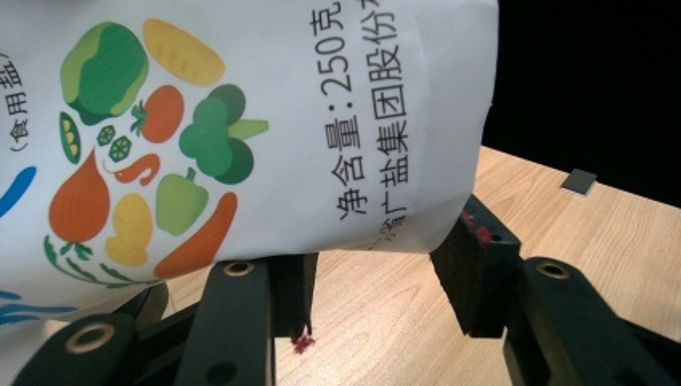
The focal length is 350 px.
1. Check: point (497, 198) nearer than 20 cm to camera? True or false?
False.
2. What is the depth value of point (296, 298) in cm? Roughly is fine. Just the number.
7
3. What's the length of the vector from point (490, 238) to point (646, 203) in cm? Roughly is fine. Just the number.
33
4. Distance of point (490, 238) from the lens in cm? Roughly is fine. Just the number.
7
5. Does the camera see point (293, 365) from a shorter distance than point (587, 177)? True or false?
True.
6. From where this photo was taken, how far away is point (646, 203) in cm? Roughly is fine. Just the number.
30
7. I want to know how far point (293, 365) is from point (497, 198). In cm, please. Roughly is fine. Just the number.
22
